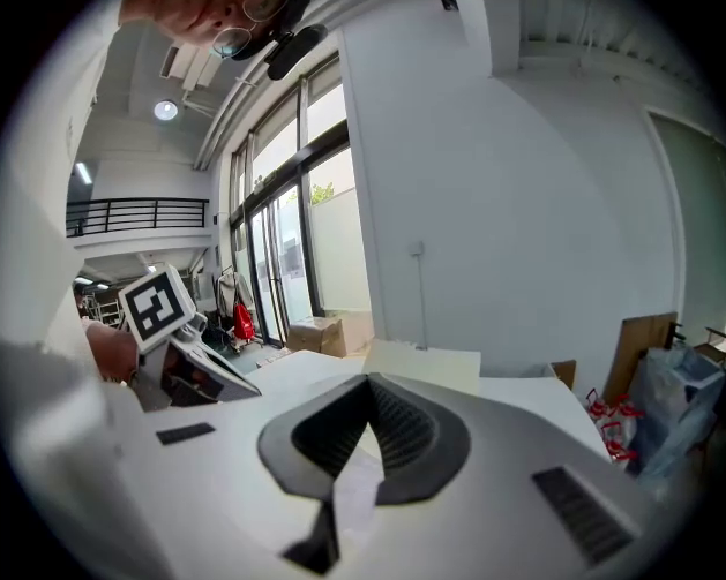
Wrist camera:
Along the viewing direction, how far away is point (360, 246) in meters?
1.595

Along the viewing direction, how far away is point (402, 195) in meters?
1.026

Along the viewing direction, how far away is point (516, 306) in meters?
0.764

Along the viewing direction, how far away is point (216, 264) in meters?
3.415

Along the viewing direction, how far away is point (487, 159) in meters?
0.713

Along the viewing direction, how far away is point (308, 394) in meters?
0.527

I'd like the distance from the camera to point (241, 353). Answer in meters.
2.736

